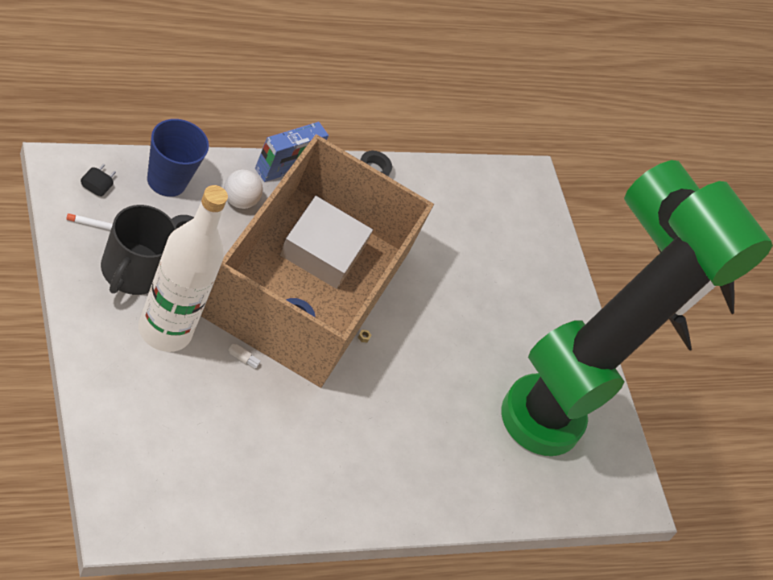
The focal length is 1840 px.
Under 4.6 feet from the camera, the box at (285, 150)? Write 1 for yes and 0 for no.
0
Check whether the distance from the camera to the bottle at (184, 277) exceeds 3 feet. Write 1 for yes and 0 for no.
1
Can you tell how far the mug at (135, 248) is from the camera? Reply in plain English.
From the lens, the mug at (135, 248) is about 8.5 feet away.
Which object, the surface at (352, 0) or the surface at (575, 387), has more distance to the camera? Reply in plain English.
Between the surface at (352, 0) and the surface at (575, 387), the greater distance from the camera belongs to the surface at (352, 0).
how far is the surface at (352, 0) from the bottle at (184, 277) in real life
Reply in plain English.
The Euclidean distance from the bottle at (184, 277) to the surface at (352, 0) measures 7.1 feet.
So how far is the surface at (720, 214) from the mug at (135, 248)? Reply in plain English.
The Euclidean distance from the surface at (720, 214) to the mug at (135, 248) measures 2.7 feet.
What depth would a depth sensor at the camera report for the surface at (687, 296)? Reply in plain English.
The photo places the surface at (687, 296) at a depth of 8.0 feet.
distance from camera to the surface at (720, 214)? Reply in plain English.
The distance between the camera and the surface at (720, 214) comes out to 7.7 feet.
